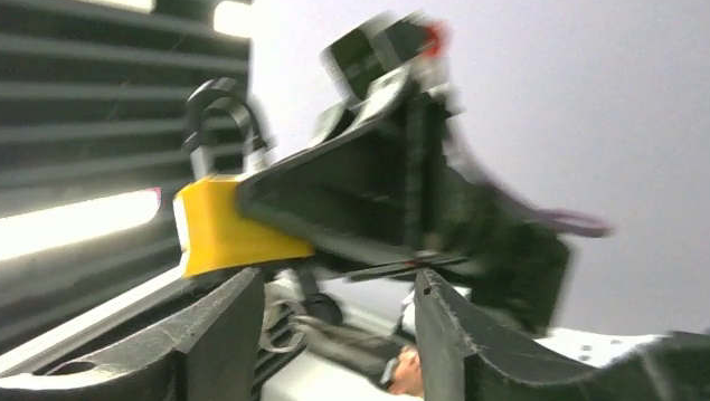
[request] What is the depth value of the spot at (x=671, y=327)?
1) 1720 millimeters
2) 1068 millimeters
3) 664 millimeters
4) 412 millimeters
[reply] 3)
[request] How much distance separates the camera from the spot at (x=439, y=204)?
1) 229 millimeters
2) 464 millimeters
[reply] 1)
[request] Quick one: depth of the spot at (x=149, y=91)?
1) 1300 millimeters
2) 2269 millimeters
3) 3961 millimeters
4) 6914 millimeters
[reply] 2)
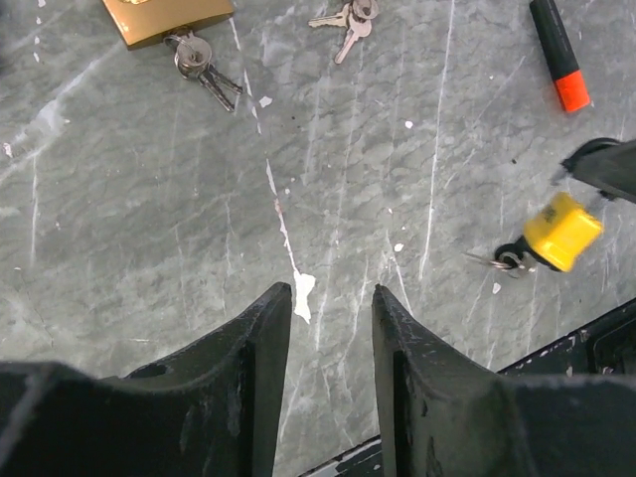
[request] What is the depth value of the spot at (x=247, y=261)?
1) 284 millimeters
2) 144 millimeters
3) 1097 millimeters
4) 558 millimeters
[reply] 1)
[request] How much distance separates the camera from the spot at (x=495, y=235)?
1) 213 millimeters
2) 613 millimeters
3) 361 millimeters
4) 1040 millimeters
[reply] 3)
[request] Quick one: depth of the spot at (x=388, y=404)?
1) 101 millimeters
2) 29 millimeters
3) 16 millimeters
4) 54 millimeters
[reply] 1)
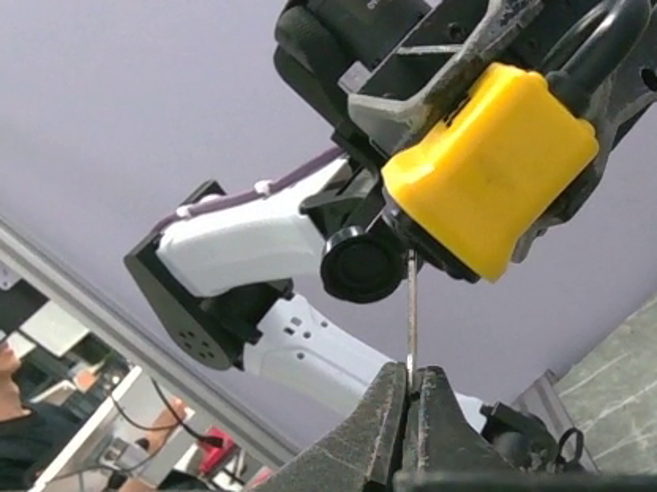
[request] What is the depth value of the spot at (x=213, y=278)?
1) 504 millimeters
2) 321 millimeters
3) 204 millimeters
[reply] 1)
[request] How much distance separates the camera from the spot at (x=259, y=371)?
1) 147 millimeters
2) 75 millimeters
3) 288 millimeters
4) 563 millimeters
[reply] 4)
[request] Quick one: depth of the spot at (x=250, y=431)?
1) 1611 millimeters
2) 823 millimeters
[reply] 2)
